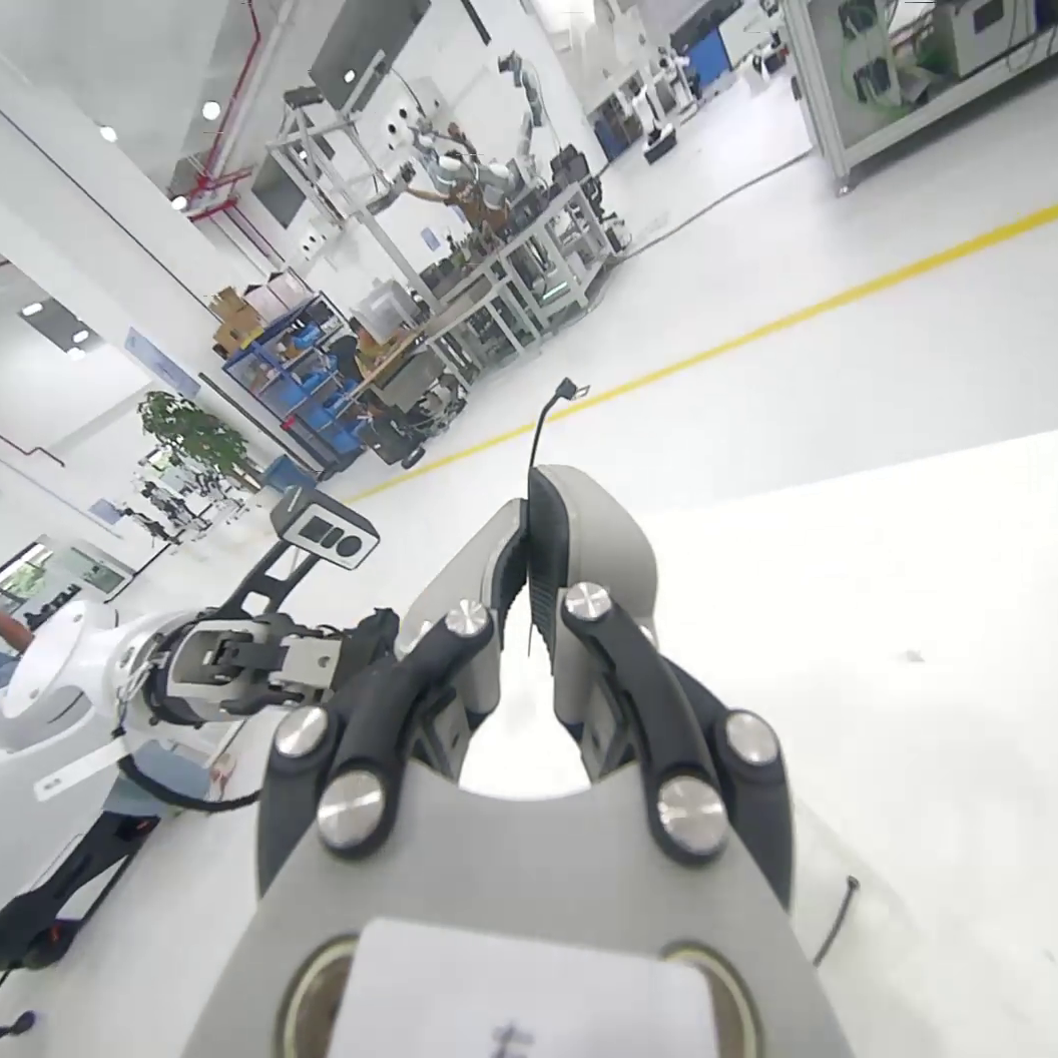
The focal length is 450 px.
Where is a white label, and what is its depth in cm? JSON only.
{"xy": [428, 990], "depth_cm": 4.5}
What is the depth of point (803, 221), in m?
2.431
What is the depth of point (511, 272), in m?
3.647
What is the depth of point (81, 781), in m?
0.242
